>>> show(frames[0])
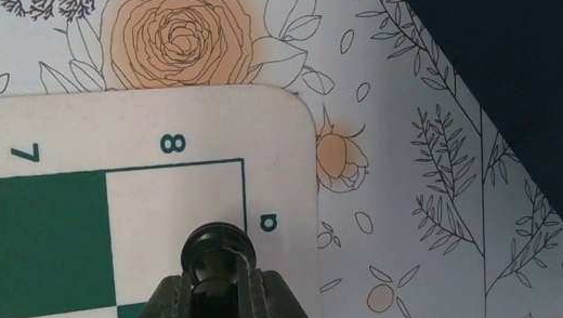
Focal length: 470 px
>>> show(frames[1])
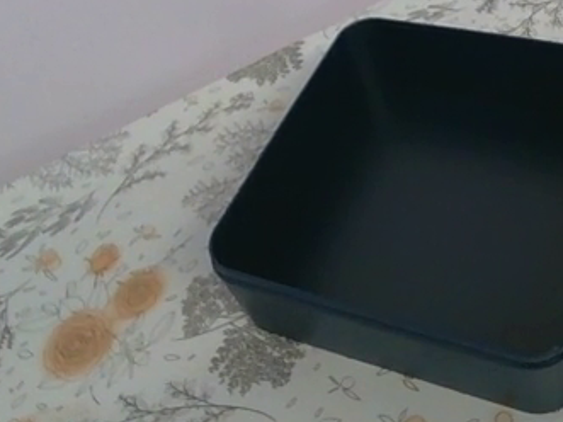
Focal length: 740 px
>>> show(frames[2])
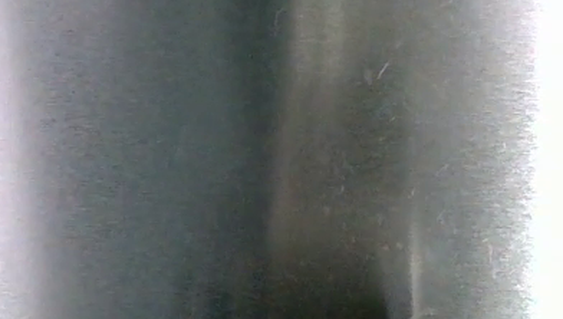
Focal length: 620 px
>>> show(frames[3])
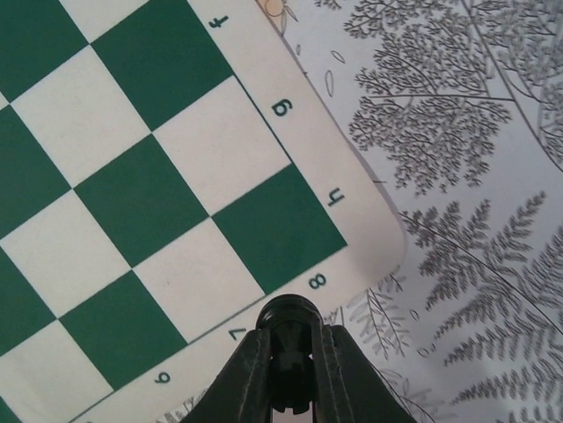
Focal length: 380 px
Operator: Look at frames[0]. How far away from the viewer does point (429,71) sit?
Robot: 14.7 centimetres
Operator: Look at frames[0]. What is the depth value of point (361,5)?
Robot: 13.6 centimetres
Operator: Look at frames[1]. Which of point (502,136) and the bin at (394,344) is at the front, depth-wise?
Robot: The bin at (394,344)
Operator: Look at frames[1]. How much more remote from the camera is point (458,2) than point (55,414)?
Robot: 9.4 centimetres
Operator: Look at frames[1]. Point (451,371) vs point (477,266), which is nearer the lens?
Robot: Point (451,371)
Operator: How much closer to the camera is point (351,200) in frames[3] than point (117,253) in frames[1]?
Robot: 33.0 centimetres
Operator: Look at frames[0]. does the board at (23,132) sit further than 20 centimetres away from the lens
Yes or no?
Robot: No
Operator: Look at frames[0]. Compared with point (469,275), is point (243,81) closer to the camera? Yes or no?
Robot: Yes
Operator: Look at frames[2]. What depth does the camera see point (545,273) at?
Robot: 10.3 centimetres
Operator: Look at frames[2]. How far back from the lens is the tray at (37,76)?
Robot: 10.6 centimetres
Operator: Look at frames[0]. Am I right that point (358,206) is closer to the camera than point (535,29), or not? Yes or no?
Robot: No
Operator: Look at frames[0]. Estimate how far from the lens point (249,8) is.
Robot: 12.4 centimetres
